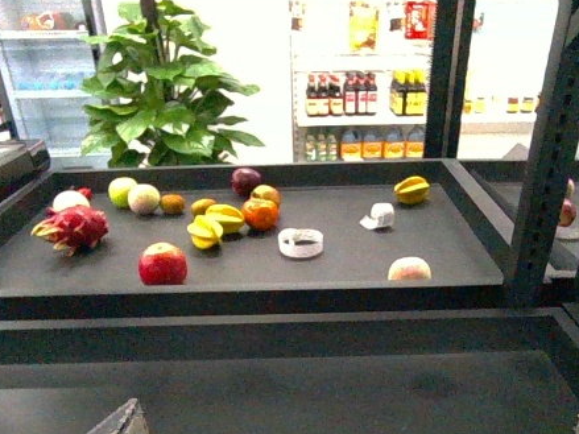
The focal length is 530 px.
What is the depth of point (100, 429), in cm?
8.5
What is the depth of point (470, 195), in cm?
128.6
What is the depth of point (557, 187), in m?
0.752
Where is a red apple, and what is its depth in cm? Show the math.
Location: (162, 265)
Opposite edges: (139, 263), (186, 263)
Span in the image = 186 − 139 = 47 px
Physical span ≈ 9.0 cm
Depth = focal length × physical span / span in the image = 530 × 9.0 / 47 = 101.5 cm
